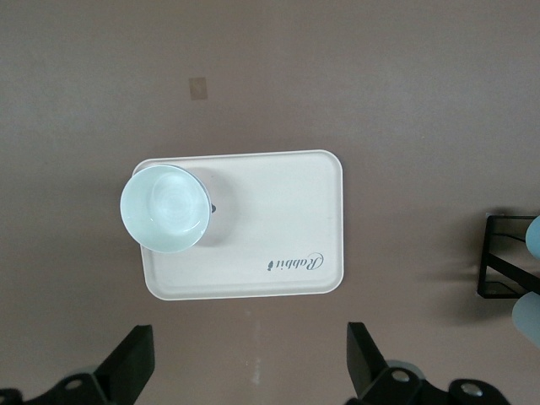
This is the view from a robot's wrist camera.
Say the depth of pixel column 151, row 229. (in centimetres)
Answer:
46.5 centimetres
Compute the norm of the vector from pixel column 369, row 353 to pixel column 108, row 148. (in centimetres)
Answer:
47.3 centimetres
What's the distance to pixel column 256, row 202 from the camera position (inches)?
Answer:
19.4 inches
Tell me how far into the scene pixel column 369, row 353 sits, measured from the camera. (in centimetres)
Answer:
12.0 centimetres
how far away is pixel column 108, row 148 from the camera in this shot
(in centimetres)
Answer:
47.8 centimetres
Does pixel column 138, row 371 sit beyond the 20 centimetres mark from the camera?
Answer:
no
